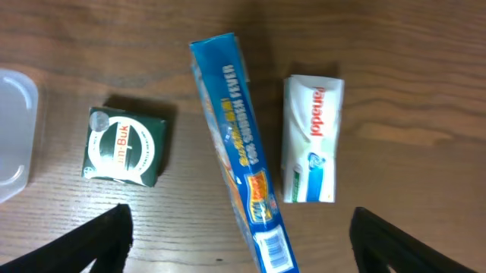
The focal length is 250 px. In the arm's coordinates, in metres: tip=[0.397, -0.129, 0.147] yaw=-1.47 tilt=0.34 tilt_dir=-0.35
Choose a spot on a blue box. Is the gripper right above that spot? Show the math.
Blue box: pixel (236, 144)
Going straight down, the gripper lands at: (225, 176)
Gap right in the image ~ 0.005 m
Gap up in the image ~ 0.024 m
Image right, in the arm's axes = (cos(yaw), sin(yaw)) = (cos(-1.47), sin(-1.47)) = (0.101, -0.995)
Image up, in the arm's axes = (-sin(yaw), cos(yaw)) = (0.995, 0.101)
Move = gap right * image right + gap up * image up = 0.005 * (0.101, -0.995) + 0.024 * (0.995, 0.101) = (0.024, -0.003) m
New position = tip + move = (0.397, -0.129) + (0.024, -0.003) = (0.421, -0.132) m
Length of the move = sqrt(0.024**2 + (-0.003)**2) = 0.024 m
Lined up (within 0.02 m)? 0.024 >= 0.02, so no
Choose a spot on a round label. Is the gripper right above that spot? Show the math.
Round label: pixel (124, 148)
Going straight down, the gripper lands at: (225, 176)
Gap right in the image ~ -0.082 m
Gap up in the image ~ 0.008 m
Image right, in the arm's axes = (cos(yaw), sin(yaw)) = (cos(-1.47), sin(-1.47)) = (0.101, -0.995)
Image up, in the arm's axes = (-sin(yaw), cos(yaw)) = (0.995, 0.101)
Move = gap right * image right + gap up * image up = -0.082 * (0.101, -0.995) + 0.008 * (0.995, 0.101) = (0.000, 0.082) m
New position = tip + move = (0.397, -0.129) + (0.000, 0.082) = (0.397, -0.047) m
Length of the move = sqrt(0.000**2 + 0.082**2) = 0.082 m
Lined up (within 0.02 m)? 0.082 >= 0.02, so no
